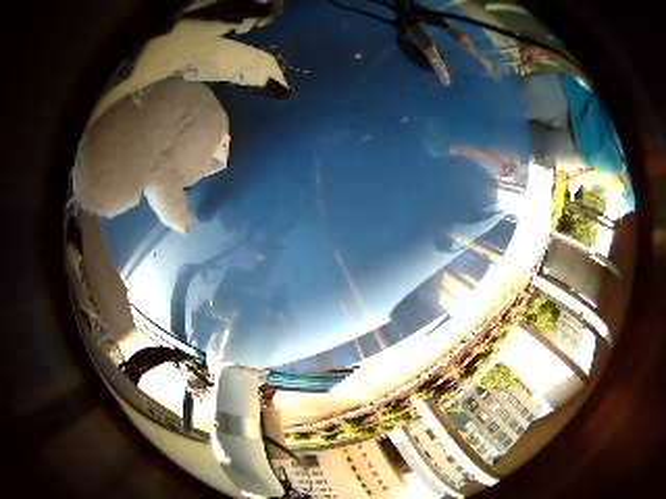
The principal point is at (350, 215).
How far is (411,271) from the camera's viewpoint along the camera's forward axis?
0.657ft

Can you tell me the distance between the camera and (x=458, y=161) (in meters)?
0.170

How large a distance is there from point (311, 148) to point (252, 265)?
0.391ft

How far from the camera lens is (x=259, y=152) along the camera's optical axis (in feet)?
0.359

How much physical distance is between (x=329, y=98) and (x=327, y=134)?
0.033 m

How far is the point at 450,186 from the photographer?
0.178 meters

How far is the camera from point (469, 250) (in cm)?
23.8

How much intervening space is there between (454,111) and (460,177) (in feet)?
0.299

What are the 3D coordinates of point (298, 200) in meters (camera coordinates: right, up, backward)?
(-0.042, 0.025, -0.131)

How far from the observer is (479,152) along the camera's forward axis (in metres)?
0.180

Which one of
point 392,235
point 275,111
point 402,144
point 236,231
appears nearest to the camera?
point 275,111

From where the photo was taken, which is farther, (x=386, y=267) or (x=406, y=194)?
(x=386, y=267)

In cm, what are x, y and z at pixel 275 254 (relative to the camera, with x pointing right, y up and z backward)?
(-6.7, -2.4, -13.9)

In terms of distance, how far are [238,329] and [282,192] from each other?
0.594ft

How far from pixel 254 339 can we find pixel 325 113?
27.3cm

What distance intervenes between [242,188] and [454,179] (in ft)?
0.787

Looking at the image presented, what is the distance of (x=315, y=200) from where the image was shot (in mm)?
136

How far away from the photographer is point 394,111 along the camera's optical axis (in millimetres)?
128

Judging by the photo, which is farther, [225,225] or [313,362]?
[313,362]

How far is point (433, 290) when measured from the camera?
0.237 meters

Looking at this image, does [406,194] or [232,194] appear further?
[406,194]

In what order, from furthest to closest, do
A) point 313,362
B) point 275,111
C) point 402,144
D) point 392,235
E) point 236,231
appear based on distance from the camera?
point 313,362
point 392,235
point 402,144
point 236,231
point 275,111

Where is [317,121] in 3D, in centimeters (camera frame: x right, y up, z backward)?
(-2.5, 9.0, -11.4)
